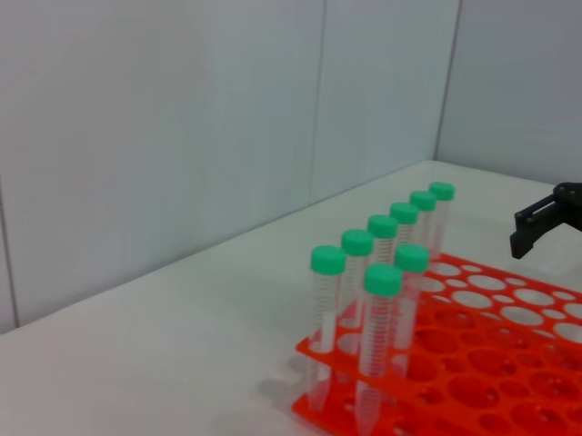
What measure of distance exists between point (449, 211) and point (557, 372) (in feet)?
1.407

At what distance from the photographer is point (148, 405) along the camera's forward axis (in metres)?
0.368

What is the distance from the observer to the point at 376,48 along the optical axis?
2.485 feet

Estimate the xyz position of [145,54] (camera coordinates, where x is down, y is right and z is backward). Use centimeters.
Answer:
(-14.1, -11.8, -47.3)

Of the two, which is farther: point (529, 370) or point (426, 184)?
point (426, 184)

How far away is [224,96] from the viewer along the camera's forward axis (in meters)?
0.559

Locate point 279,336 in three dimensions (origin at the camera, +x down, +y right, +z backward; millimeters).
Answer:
(95, -4, -450)

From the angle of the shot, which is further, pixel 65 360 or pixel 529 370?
pixel 65 360

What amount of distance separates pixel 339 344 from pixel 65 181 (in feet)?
0.846

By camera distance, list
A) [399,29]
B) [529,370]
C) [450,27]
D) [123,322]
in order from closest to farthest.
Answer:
[529,370], [123,322], [399,29], [450,27]

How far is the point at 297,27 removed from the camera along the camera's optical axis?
2.028 ft

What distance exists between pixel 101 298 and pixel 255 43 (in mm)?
295

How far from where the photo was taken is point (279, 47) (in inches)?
23.79

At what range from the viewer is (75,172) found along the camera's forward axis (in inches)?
17.91

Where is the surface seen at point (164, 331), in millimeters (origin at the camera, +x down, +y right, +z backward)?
(90, -97, -447)

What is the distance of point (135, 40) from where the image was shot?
462mm

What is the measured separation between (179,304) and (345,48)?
1.306 ft

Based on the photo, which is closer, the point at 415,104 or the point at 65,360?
the point at 65,360

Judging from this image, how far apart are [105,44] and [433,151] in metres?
0.691

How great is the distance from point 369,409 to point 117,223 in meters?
0.285

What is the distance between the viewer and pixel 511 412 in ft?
1.021

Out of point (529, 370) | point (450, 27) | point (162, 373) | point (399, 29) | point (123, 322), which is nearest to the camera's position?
point (529, 370)

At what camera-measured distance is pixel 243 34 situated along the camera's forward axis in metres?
0.556
